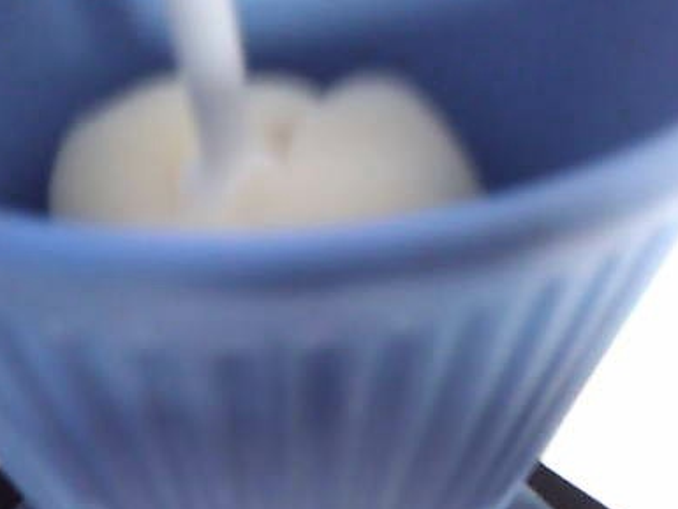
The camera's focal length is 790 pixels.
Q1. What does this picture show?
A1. A blurry close-up of a blue ribbed container holding a pale, cream-coloured rounded object and a white stick-like piece.

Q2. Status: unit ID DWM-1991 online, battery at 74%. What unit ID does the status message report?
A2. DWM-1991

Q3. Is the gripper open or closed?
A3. It can't be told from this photo, as the gripper's jaws aren't clearly visible.

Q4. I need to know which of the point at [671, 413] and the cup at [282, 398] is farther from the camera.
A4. point at [671, 413]

